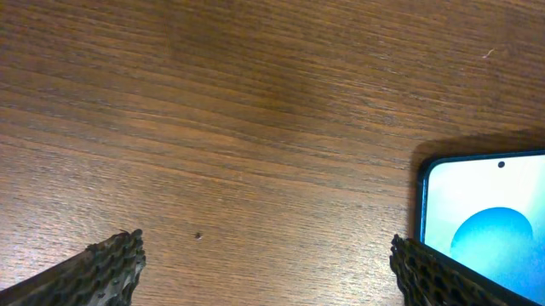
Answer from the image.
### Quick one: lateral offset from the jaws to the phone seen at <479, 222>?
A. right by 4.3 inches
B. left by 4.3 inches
A

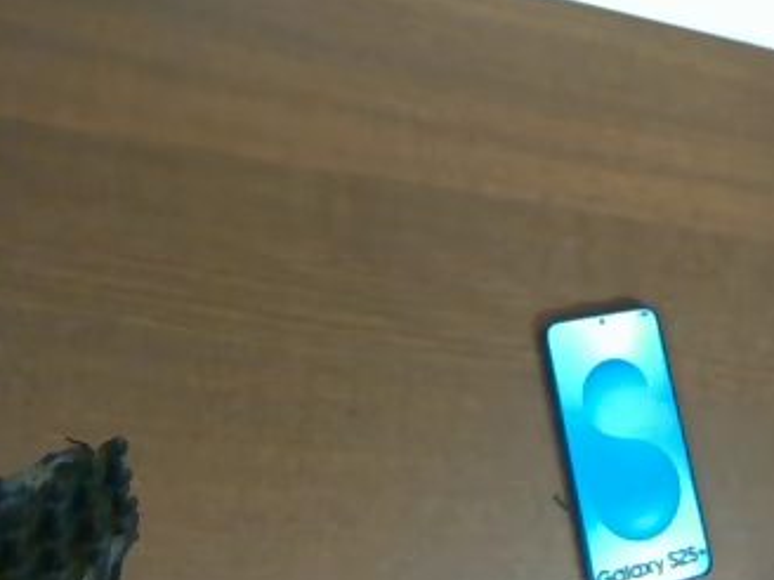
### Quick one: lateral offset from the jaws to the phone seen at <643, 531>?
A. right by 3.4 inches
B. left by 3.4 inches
A

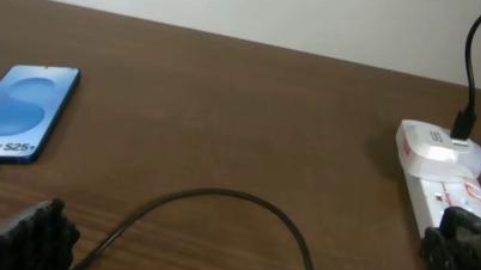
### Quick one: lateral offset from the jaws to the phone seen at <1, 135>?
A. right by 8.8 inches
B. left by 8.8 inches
B

